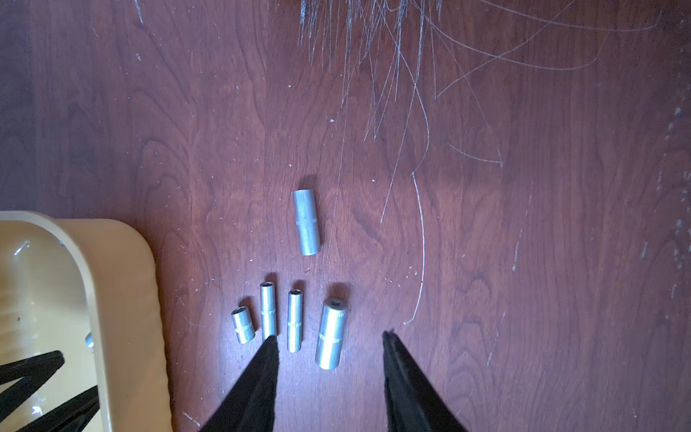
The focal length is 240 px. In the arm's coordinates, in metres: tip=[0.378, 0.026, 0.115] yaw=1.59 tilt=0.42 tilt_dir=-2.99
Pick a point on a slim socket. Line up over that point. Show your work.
Slim socket: pixel (267, 287)
Where the gripper would land: (344, 273)
Gap right in the picture ≈ -0.061 m
Gap up in the picture ≈ -0.009 m
Picture right, in the arm's axes = (cos(yaw), sin(yaw)) = (cos(1.59), sin(1.59)) = (-0.019, 1.000)
Picture up, in the arm's axes = (-sin(yaw), cos(yaw)) = (-1.000, -0.019)
Move = gap right * picture right + gap up * picture up = -0.061 * (-0.019, 1.000) + (-0.009) * (-1.000, -0.019) = (0.010, -0.061) m
Goal = tip + move = (0.378, 0.026) + (0.010, -0.061) = (0.388, -0.035) m
Length of the move = sqrt(0.010^2 + (-0.061)^2) = 0.062 m
Lined up already (within 0.02 m)? 0.062 >= 0.02, so no
